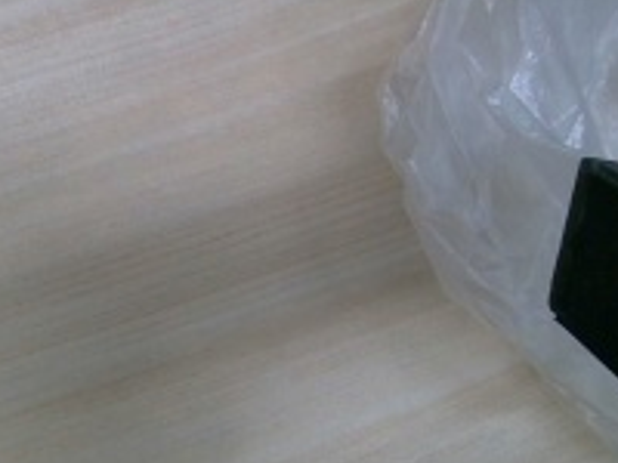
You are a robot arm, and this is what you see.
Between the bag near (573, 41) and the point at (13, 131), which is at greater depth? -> the bag near (573, 41)
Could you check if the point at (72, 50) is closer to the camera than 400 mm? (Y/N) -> Y
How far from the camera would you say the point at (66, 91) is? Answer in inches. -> 6.0 in
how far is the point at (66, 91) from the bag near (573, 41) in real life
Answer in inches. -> 5.3 in
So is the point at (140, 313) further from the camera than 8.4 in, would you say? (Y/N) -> N
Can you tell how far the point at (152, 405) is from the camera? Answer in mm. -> 150 mm
